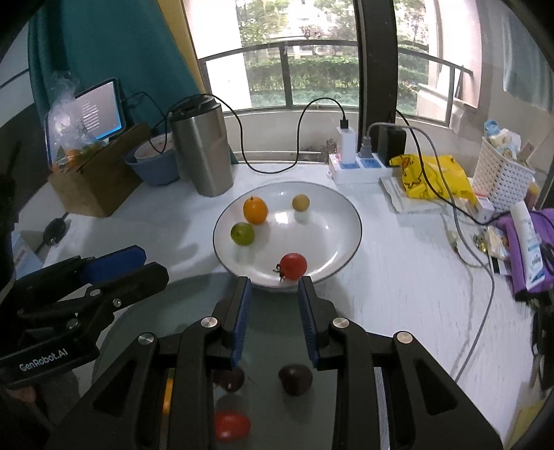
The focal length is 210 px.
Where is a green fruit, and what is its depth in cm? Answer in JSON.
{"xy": [241, 232], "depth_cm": 24.9}
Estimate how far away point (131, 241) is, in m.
0.300
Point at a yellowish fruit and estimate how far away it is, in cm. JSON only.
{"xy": [301, 202], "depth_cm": 28.8}
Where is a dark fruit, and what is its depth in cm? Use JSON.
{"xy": [295, 377], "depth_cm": 13.0}
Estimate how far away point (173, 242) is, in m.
0.290
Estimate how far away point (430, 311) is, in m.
0.164
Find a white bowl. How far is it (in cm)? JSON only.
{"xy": [325, 233], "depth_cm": 26.2}
